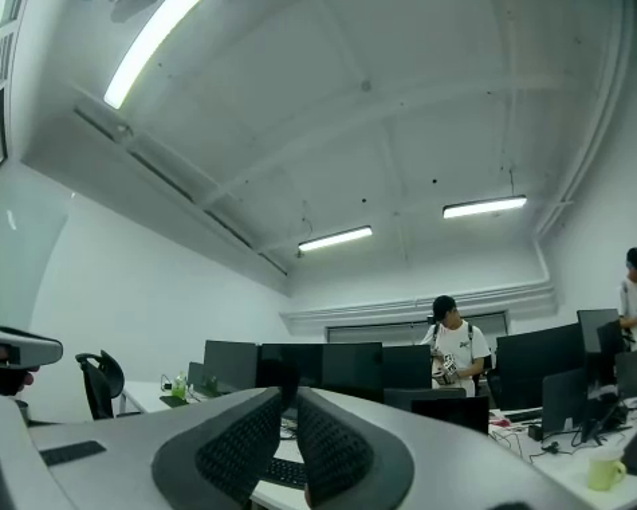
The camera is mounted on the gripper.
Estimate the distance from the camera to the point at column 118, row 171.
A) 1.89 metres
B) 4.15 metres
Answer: A)
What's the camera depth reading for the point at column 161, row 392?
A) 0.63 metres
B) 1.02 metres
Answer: B)
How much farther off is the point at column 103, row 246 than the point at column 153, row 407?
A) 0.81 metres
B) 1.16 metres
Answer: A)
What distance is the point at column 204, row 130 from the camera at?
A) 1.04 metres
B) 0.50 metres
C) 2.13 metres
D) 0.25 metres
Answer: C)
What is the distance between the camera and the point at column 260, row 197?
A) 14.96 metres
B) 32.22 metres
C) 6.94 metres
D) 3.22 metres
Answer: D)
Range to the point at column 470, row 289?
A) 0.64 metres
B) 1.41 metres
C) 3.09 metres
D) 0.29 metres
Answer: C)
